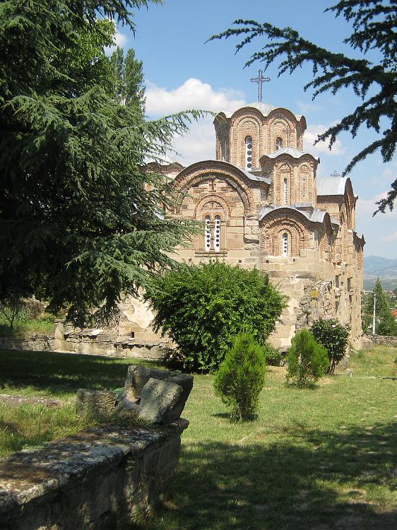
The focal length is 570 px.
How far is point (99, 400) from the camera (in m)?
4.516
